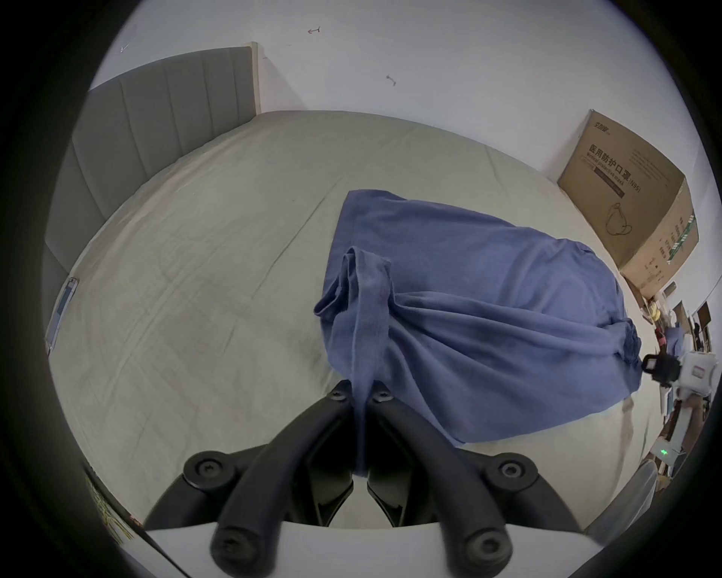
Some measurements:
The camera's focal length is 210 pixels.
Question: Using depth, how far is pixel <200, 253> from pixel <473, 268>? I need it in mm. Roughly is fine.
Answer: 319

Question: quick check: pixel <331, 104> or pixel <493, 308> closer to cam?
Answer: pixel <493, 308>

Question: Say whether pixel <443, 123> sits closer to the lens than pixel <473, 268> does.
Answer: no

